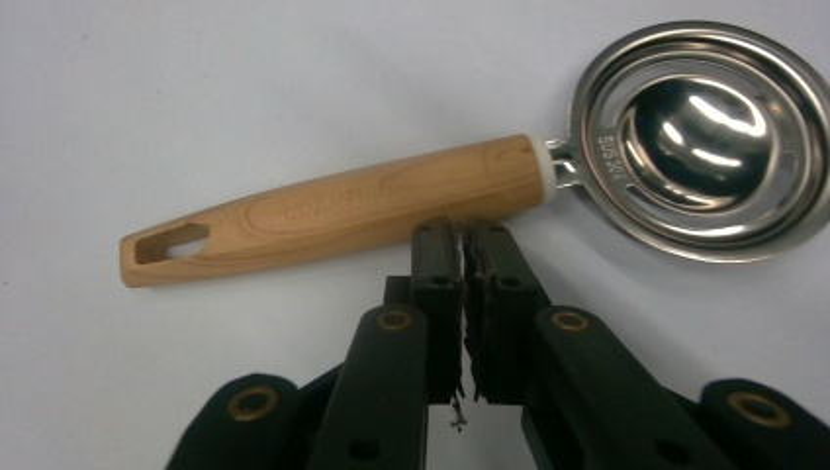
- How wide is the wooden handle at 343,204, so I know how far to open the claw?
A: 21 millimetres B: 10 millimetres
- A
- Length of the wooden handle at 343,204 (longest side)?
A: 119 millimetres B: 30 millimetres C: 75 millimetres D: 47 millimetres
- A
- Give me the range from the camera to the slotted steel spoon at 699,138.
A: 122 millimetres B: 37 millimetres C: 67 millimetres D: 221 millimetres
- A
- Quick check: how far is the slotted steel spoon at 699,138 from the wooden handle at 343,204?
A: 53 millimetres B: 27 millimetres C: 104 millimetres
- C
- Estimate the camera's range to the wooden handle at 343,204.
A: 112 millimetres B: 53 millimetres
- A
